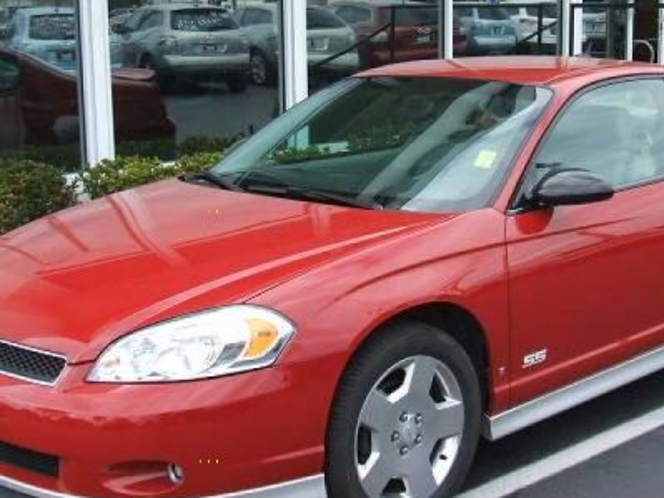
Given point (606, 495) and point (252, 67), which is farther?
point (252, 67)

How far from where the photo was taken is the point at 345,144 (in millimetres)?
4942

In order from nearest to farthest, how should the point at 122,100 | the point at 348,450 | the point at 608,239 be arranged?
the point at 348,450 → the point at 608,239 → the point at 122,100

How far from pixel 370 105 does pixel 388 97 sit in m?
0.09

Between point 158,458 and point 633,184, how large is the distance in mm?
2437

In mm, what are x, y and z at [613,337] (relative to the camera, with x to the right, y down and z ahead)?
(1134, 356, 4662)

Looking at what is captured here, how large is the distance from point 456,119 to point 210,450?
6.19 feet

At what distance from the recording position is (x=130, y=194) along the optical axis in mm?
5033

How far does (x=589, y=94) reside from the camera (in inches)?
193

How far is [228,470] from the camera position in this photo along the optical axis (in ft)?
11.5

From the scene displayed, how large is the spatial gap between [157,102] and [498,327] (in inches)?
197

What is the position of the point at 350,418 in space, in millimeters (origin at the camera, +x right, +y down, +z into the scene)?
(58, 537, 3694)

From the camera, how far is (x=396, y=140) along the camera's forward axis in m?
4.72

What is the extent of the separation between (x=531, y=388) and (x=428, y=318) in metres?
0.59

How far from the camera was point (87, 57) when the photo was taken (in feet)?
26.5

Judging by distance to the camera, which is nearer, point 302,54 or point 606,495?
point 606,495

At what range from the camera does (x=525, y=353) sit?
4.28 m

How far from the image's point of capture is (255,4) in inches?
357

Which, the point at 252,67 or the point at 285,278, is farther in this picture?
the point at 252,67

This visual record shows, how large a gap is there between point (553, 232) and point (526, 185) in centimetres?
20

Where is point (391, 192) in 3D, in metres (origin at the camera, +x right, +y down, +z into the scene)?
(0.23, -0.21, 4.42)

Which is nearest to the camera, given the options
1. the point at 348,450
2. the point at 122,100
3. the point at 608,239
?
the point at 348,450

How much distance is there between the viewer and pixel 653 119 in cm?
516
